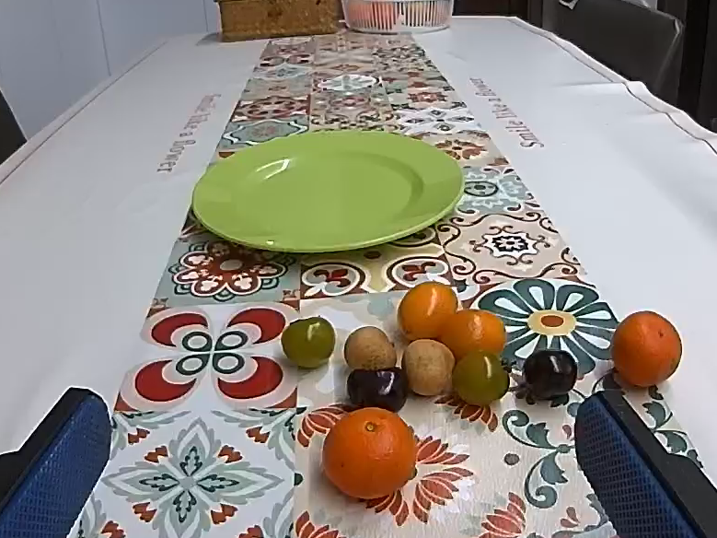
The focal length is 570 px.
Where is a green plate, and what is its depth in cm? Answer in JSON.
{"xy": [320, 191], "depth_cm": 47.5}
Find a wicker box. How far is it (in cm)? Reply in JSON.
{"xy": [305, 7], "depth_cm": 113.0}
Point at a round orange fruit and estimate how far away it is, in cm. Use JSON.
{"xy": [648, 345], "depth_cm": 25.1}
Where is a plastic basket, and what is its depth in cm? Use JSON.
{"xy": [387, 7], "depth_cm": 108.6}
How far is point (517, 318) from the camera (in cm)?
32.3
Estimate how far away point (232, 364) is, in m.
0.305
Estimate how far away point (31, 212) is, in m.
0.496
